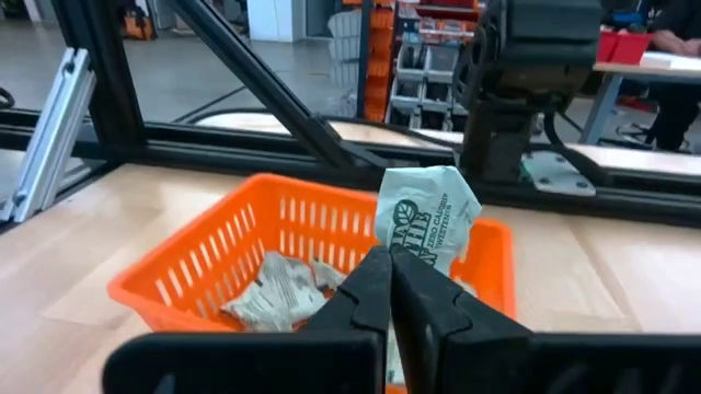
Kindly provide the distance between point (452, 162) and point (32, 97).
(A) 677.9 centimetres (B) 352.3 centimetres (C) 1304.4 centimetres
B
What is the depth value of point (610, 49)?
(A) 80.4 centimetres (B) 157.6 centimetres (C) 308.8 centimetres
B
From where this photo was taken, how far away is point (103, 88)?
(A) 15.1 centimetres (B) 31.6 centimetres
B
From point (20, 185), how far is point (610, 49)?
(A) 127.2 centimetres (B) 203.2 centimetres (C) 324.6 centimetres (D) 79.6 centimetres
B
Not the pixel distance, the real one: how far is point (115, 338) from point (103, 88)?
(A) 24.2 centimetres (B) 15.7 centimetres
A
How far from the camera would you say point (172, 292) is?
(A) 16.1 centimetres (B) 30.8 centimetres (C) 4.4 centimetres (D) 8.4 centimetres
A
Which sits in front relative to the camera, point (20, 185) or point (32, 97)?
(A) point (32, 97) (B) point (20, 185)
B
Could you check if point (452, 162) is closer to the camera than 20 centimetres?
(A) No (B) Yes
A
